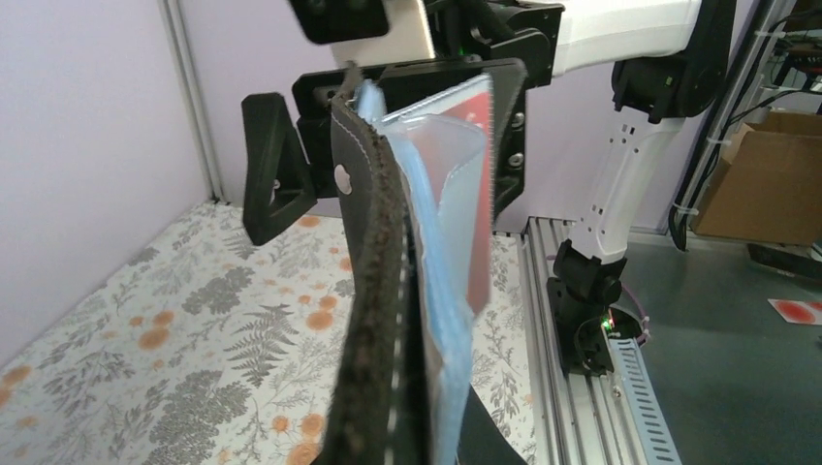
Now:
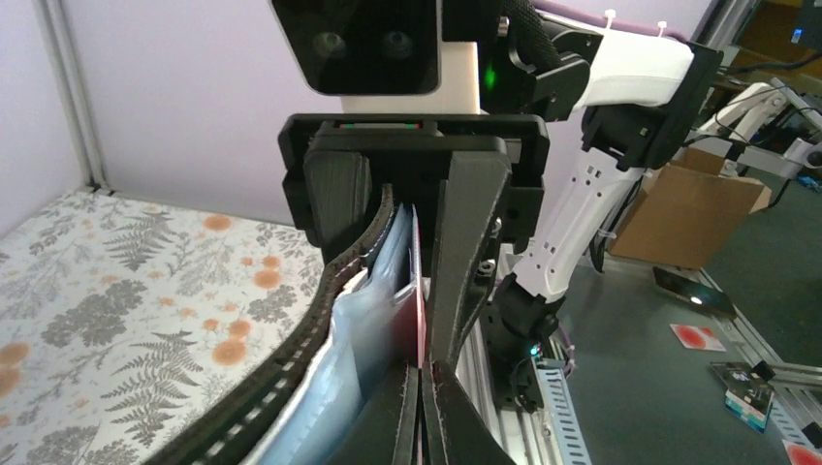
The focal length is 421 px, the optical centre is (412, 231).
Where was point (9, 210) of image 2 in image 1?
[158, 218]
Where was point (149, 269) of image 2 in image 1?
[257, 258]
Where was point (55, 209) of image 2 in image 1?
[188, 217]
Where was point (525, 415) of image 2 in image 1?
[594, 378]
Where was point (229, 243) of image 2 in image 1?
[319, 237]
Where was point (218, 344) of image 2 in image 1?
[310, 314]
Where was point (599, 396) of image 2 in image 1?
[677, 365]
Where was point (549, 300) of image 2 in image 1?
[604, 261]
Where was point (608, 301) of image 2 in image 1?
[691, 278]
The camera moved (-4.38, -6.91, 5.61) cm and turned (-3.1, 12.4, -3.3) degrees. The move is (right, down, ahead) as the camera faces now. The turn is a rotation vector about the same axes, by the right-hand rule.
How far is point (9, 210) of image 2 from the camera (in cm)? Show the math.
Same point in image 1: (158, 218)
Lens distortion: small
Without the rotation = (158, 218) rotated by (3.1, -12.4, 3.3) degrees = (13, 170)
Disparity in y = 170 - 210 = -40 px
Pixels from centre = 170 - 231 = -61 px
Depth = (focal length · move down - pixels from centre · move ahead) / disparity = (421 · (-6.91) - (-61) · 5.61) / (-40) = (-2909.11 - (-342.21)) / (-40) = -2566.9 / (-40) = 64.2 cm
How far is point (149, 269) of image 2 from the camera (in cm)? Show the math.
Same point in image 1: (257, 258)
Lens distortion: small
Without the rotation = (257, 258) rotated by (3.1, -12.4, 3.3) degrees = (142, 224)
Disparity in y = 224 - 269 = -45 px
Pixels from centre = 224 - 231 = -7 px
Depth = (focal length · move down - pixels from centre · move ahead) / disparity = (421 · (-6.91) - (-7) · 5.61) / (-45) = (-2909.11 - (-39.27)) / (-45) = -2869.84 / (-45) = 63.8 cm
